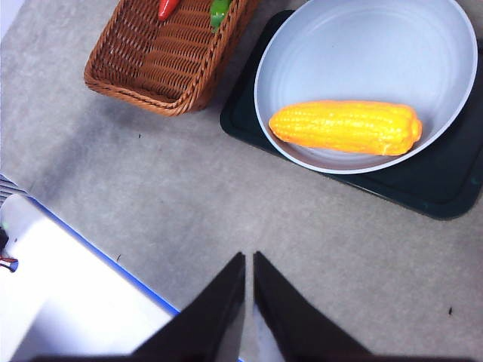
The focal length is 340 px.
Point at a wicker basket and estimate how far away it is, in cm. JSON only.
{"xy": [162, 69], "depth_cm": 45.0}
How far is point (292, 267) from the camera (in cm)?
32.3
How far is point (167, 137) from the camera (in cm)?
43.2
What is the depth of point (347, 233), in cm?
30.9
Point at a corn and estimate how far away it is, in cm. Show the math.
Location: (346, 127)
Edges: (269, 121), (422, 131)
Span in the image = sqrt((422 - 269)**2 + (131 - 121)**2) = 153 px
True span ~ 13.4 cm
Distance = focal length * true span / span in the image = 340 * 13.4 / 153 = 29.8 cm
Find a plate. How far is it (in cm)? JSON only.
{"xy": [361, 44], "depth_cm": 34.4}
